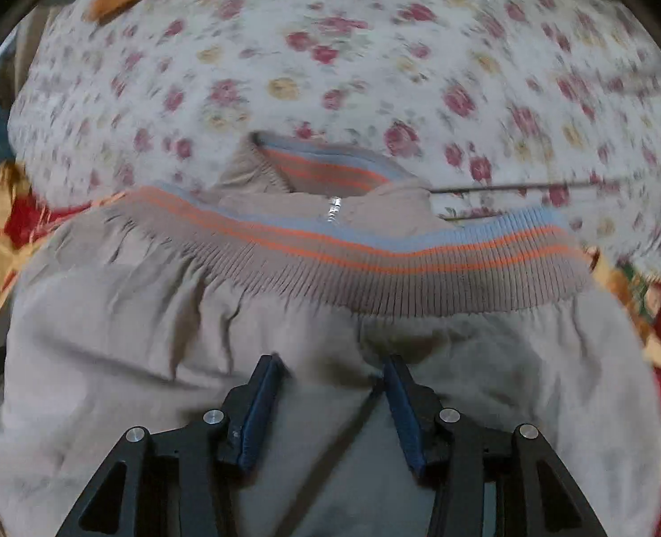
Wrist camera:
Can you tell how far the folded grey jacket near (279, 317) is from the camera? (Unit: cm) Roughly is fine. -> 12cm.
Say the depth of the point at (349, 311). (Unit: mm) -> 123mm.
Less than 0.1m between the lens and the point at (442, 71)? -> No.
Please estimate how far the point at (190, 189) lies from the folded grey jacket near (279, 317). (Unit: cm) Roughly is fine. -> 19cm.
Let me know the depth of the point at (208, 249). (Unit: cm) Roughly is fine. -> 15cm.
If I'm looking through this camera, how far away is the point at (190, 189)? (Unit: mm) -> 238mm.
